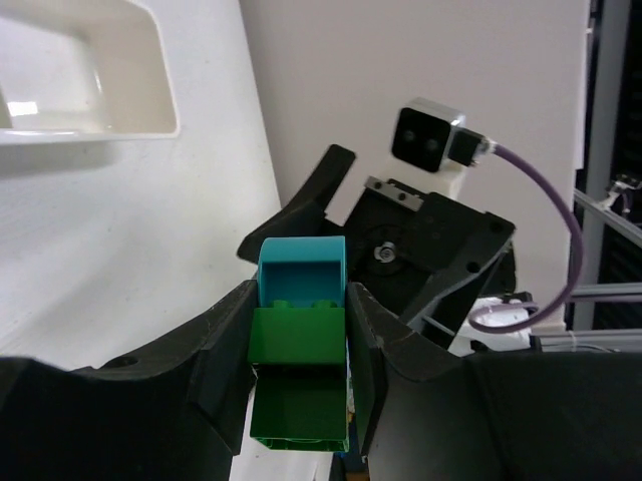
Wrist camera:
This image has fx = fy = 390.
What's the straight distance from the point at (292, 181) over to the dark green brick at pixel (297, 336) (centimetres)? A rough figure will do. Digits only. 67
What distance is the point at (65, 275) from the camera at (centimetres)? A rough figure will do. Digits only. 27
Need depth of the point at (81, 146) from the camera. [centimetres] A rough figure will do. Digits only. 30
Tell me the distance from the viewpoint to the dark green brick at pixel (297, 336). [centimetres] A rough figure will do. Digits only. 13
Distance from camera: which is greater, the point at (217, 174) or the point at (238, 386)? point at (217, 174)
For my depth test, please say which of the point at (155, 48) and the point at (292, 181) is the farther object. point at (292, 181)
